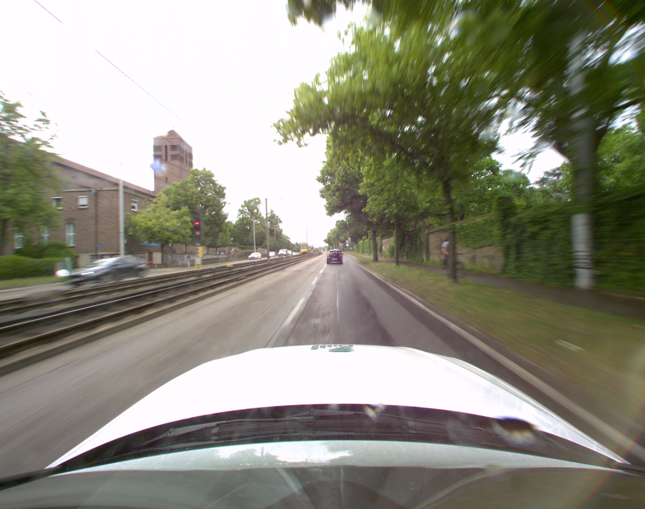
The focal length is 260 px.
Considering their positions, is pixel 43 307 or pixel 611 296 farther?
pixel 43 307

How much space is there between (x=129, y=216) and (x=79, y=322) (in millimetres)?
31861

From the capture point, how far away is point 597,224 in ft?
21.9

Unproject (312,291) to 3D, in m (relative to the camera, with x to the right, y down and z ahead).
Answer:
(-0.32, 1.26, 8.97)

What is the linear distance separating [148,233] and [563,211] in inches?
1381

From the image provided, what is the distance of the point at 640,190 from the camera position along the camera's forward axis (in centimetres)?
564

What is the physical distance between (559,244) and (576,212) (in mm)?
1052

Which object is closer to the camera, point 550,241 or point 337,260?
point 550,241

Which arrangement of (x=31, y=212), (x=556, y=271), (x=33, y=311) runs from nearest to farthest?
1. (x=33, y=311)
2. (x=556, y=271)
3. (x=31, y=212)

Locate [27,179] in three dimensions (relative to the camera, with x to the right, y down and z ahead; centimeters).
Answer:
(-2356, -599, 2117)

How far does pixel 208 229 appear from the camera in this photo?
45.7 m

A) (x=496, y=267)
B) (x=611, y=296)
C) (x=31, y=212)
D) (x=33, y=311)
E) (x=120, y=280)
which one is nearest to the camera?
(x=611, y=296)

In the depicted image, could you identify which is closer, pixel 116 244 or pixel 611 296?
pixel 611 296

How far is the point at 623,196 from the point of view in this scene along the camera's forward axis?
5.94m

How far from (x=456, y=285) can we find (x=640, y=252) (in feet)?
13.0

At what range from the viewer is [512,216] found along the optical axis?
9.76m

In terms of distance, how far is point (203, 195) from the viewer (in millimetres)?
42452

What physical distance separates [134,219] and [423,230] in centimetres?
3153

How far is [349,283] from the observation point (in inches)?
427

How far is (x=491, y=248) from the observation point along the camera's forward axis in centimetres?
1154

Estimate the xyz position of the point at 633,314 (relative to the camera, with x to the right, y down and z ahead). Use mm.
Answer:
(5207, 995, 4236)

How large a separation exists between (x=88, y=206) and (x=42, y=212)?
1220 cm

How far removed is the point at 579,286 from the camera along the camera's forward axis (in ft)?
22.7
